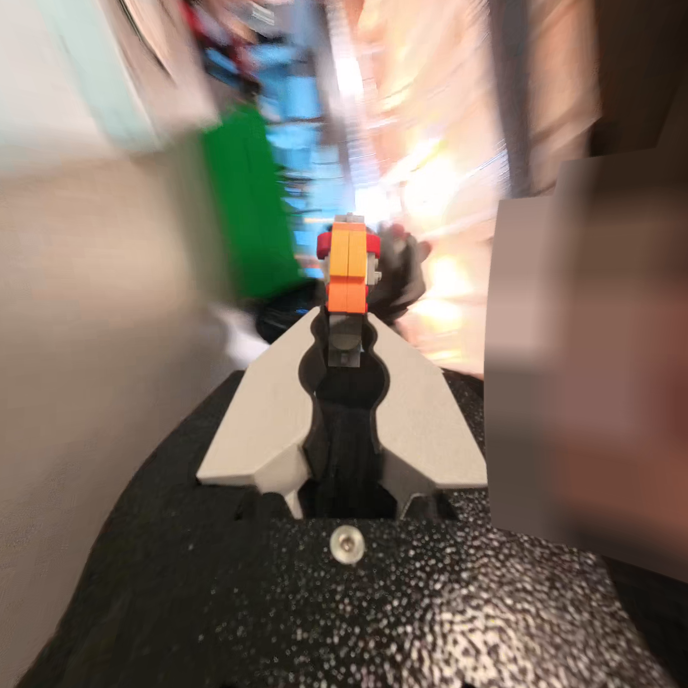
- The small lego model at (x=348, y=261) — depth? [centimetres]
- Estimated at 12.9 centimetres.
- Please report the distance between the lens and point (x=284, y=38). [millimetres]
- I'd say 4214 millimetres.
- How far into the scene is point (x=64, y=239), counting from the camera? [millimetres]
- Looks like 130 millimetres.
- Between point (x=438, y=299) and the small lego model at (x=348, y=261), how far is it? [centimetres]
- About 457.3 centimetres apart.
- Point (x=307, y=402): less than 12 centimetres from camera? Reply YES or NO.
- YES
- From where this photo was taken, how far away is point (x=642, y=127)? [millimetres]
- About 1746 millimetres.
